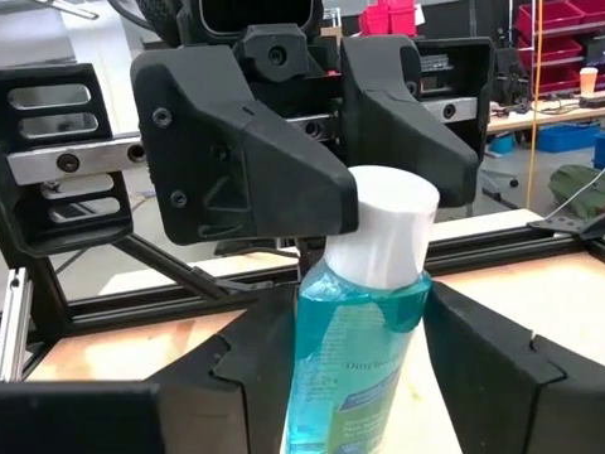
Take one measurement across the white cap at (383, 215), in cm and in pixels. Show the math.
Real size ≈ 2.9 cm
Edge pixels: (367, 287), (394, 169)
Size in pixels = √((394 - 367)² + (287 - 169)²) = 121 px
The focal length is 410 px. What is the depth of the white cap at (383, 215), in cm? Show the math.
Distance from the camera = focal length · real size / size in pixels = 410 · 2.9 / 121 = 9.8 cm
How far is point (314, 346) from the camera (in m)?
0.099
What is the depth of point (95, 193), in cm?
14.2
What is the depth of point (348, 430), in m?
0.109
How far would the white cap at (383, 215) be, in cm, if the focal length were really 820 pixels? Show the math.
Distance from the camera = focal length · real size / size in pixels = 820 · 2.9 / 121 = 19.7 cm
